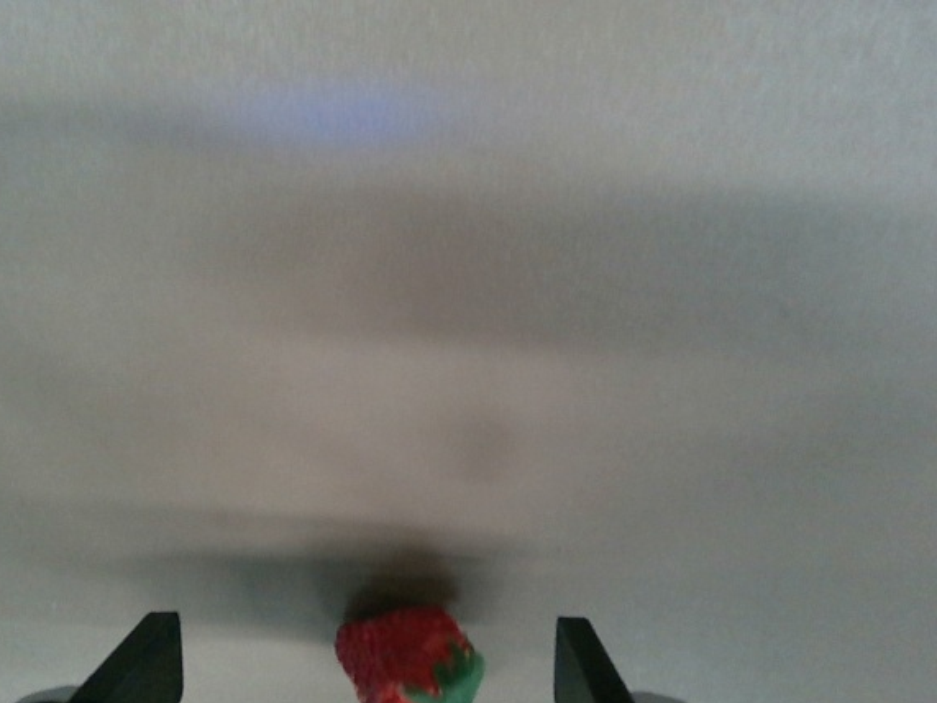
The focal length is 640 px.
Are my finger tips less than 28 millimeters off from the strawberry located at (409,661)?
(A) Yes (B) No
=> A
